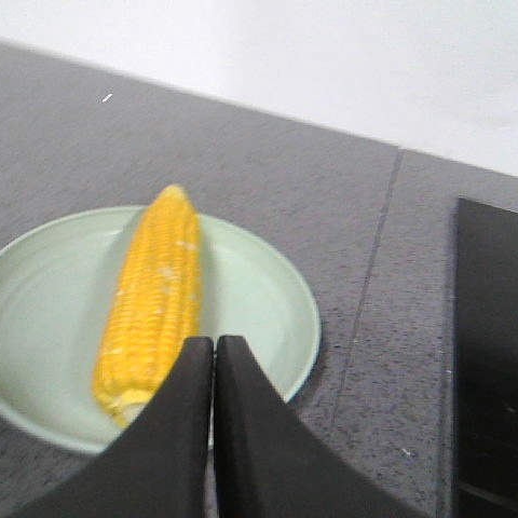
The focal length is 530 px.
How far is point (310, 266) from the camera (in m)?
0.397
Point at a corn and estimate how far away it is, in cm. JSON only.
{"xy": [155, 307], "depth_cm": 26.2}
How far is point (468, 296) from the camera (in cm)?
38.4
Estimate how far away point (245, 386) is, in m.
0.092
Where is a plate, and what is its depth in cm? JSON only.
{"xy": [36, 304], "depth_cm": 31.6}
